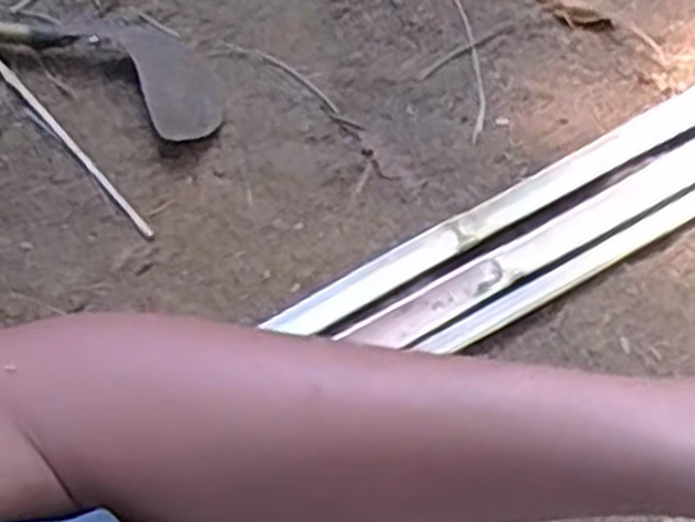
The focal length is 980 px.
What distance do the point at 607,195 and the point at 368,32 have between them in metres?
0.331

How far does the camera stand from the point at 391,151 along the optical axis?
100.7 cm

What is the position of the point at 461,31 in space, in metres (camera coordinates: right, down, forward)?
(0.128, -0.259, 1.116)

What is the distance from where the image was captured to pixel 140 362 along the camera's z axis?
33.9cm

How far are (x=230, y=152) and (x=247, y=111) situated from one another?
5.2cm

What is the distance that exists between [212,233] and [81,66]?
26.5 centimetres

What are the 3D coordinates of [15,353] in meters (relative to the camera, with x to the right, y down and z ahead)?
(-0.118, 0.033, 0.346)

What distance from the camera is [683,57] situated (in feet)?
3.580

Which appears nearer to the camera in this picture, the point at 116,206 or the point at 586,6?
the point at 116,206

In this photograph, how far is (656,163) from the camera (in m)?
1.001

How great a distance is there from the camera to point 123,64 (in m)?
1.057

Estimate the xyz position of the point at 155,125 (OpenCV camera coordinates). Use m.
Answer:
(-0.192, -0.135, 0.977)

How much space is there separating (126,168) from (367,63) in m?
0.287

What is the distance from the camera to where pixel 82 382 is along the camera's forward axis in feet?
1.108

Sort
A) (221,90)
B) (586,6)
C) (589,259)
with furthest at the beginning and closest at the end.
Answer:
(586,6), (221,90), (589,259)

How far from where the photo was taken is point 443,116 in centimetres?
104.3

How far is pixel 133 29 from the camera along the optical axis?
1090mm

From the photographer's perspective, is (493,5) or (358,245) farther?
(493,5)

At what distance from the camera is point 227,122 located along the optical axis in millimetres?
1008

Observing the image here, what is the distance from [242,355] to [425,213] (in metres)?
0.656

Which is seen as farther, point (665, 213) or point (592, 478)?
point (665, 213)

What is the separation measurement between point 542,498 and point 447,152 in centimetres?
73.6

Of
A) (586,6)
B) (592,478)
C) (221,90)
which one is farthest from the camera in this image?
(586,6)
